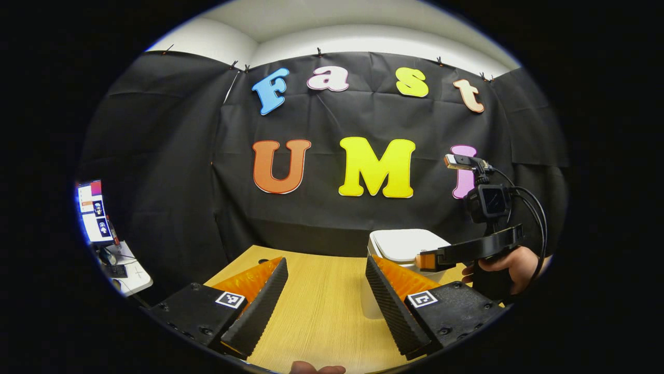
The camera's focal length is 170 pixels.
Q1. Compare the depth of the point at column 420, row 174 and the point at column 265, row 240. Which is farther?
A1. the point at column 265, row 240

Q2. What's the range from the camera to the wooden table at pixel column 321, row 311 in centimeters?
A2. 35 cm

Q3. Let me know the depth of the point at column 329, row 247. Answer in centimeters.
A3. 74 cm

Q4. Give me the depth of the point at column 274, row 252. Answer in centimeters.
A4. 68 cm

Q5. From the camera, how far is the point at column 327, row 79 in centimeters?
A5. 63 cm

